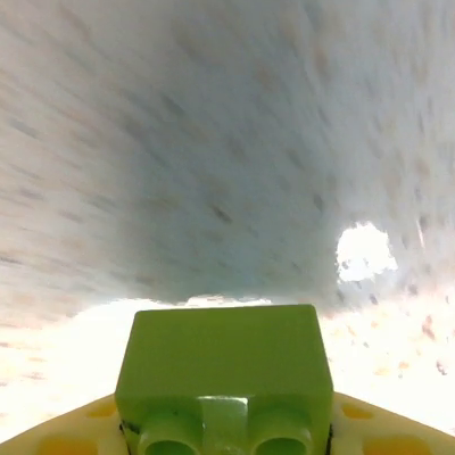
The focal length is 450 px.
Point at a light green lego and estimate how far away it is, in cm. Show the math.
Location: (223, 395)
Endpoints: (118, 412), (330, 412)
Size in the image = 330 - 118 = 212 px
True size: about 3.2 cm
Distance = focal length * true size / size in the image = 450 * 3.2 / 212 = 6.8 cm
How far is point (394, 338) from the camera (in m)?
0.116
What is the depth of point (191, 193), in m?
0.100
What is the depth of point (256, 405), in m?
0.063
